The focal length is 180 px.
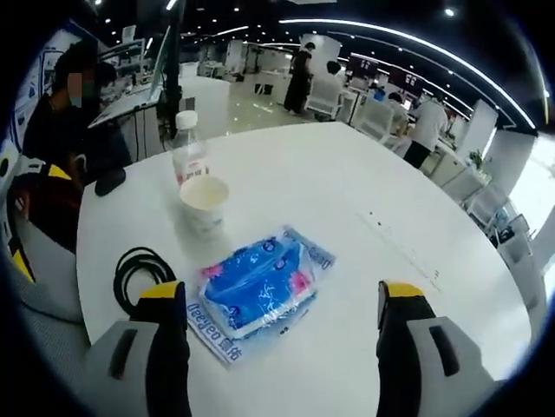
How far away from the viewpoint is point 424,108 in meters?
1.571

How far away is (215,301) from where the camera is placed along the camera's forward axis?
0.169 metres

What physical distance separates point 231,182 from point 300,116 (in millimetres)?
3437

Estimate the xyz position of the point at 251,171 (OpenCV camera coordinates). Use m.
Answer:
(-0.069, -0.081, 0.431)

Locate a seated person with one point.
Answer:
(68, 114)

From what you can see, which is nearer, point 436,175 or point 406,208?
point 406,208

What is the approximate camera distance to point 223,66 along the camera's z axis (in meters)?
4.099

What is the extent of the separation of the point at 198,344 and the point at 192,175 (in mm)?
237

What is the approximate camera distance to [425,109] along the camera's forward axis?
1566 mm

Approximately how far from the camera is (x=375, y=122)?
1.971m

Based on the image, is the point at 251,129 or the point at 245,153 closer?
the point at 245,153

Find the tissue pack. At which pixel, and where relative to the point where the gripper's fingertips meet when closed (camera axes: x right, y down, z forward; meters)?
[257,287], offset (-0.037, 0.038, 0.067)

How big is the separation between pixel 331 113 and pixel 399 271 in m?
2.808

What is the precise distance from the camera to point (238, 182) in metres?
0.395

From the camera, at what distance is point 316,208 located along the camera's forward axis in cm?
37.5

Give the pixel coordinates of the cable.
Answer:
(139, 274)

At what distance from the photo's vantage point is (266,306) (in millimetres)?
193

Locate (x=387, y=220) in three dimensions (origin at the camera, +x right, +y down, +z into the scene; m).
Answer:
(0.254, 0.036, 0.386)

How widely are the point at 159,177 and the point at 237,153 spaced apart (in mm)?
221

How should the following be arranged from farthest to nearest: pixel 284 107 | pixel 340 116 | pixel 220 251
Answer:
pixel 284 107 > pixel 340 116 > pixel 220 251
